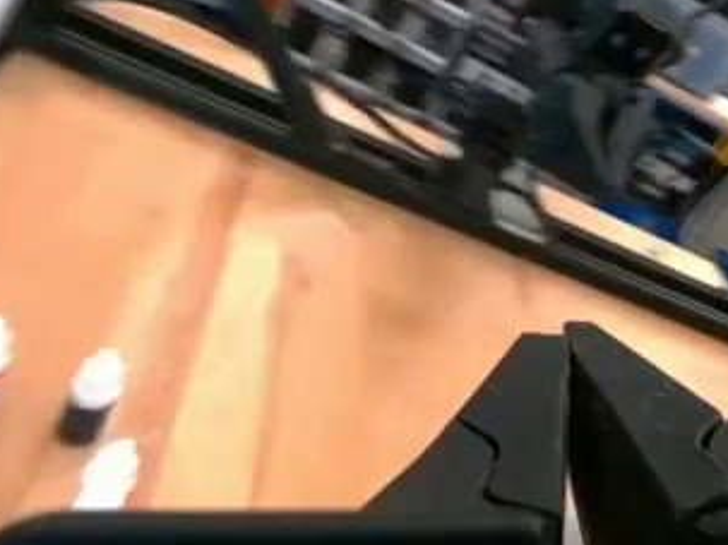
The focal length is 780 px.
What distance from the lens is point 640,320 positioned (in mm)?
693

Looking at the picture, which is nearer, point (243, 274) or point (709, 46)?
point (243, 274)

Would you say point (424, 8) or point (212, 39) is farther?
point (424, 8)

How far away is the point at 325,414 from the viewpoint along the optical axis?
44.2 centimetres

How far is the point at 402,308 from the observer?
55.1 cm

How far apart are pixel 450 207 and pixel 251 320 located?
24.6cm

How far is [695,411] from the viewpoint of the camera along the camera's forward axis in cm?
7.4

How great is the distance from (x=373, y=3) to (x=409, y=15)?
0.104 m

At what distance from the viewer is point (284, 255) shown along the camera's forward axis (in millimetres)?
542

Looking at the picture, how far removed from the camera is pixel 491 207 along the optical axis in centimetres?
67.9

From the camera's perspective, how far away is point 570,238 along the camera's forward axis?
72.4 cm

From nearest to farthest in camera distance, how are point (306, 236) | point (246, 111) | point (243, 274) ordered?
point (243, 274) → point (306, 236) → point (246, 111)

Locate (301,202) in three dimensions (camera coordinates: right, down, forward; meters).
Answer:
(-0.045, -0.053, 0.603)

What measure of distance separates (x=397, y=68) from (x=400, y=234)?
1.680 metres

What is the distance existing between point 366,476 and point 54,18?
409 millimetres

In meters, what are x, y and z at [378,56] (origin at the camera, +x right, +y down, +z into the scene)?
(0.045, -0.614, 2.201)

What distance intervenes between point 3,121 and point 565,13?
14.43 inches

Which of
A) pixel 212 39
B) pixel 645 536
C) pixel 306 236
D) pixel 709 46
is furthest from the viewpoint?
pixel 709 46

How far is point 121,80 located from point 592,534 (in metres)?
0.590

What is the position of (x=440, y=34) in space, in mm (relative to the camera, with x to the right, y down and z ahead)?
(218, -670, 2156)

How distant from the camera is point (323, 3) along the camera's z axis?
2133 millimetres

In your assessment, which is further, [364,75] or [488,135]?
[364,75]

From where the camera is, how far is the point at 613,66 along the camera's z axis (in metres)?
0.454
